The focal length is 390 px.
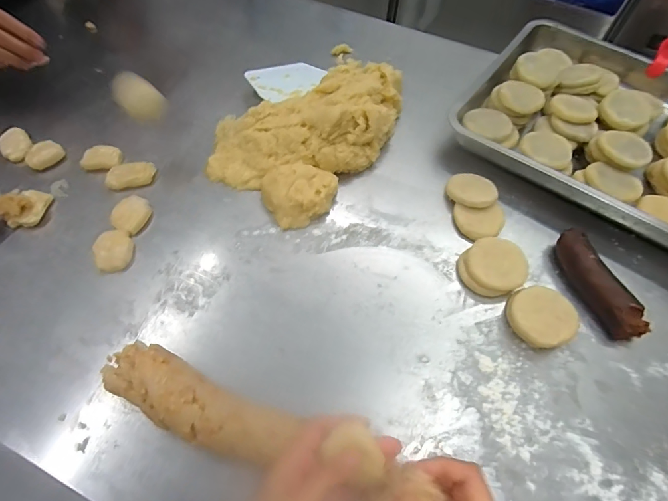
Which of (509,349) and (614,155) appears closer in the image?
(509,349)

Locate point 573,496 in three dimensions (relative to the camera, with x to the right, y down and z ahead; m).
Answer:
(0.204, 0.208, 0.330)

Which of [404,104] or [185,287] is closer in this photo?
[185,287]

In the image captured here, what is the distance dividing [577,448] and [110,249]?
19.56 inches

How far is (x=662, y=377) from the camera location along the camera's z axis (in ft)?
1.255

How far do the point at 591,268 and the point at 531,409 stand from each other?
165mm

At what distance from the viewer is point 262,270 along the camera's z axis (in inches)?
16.97

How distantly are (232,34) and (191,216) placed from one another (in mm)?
395

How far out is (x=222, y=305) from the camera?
0.406 m

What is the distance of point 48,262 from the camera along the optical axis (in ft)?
1.391

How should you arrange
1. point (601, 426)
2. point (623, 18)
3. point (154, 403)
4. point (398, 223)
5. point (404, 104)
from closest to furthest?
point (154, 403)
point (601, 426)
point (398, 223)
point (404, 104)
point (623, 18)

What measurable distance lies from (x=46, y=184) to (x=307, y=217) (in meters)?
0.324

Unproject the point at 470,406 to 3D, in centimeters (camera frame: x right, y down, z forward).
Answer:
(12.8, 14.6, 36.4)

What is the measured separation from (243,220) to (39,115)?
350mm

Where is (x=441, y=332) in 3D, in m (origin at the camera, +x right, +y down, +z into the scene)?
(0.111, 0.085, 0.401)

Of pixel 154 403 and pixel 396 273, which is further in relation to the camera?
pixel 396 273

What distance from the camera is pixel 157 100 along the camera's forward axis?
1.474 ft

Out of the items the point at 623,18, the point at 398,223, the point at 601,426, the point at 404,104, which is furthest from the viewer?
the point at 623,18

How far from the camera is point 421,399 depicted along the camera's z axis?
367mm

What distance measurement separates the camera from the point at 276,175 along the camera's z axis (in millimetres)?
458

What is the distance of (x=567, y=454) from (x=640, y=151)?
0.387 m

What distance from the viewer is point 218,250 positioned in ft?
1.441

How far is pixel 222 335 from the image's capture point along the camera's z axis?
38.8 cm
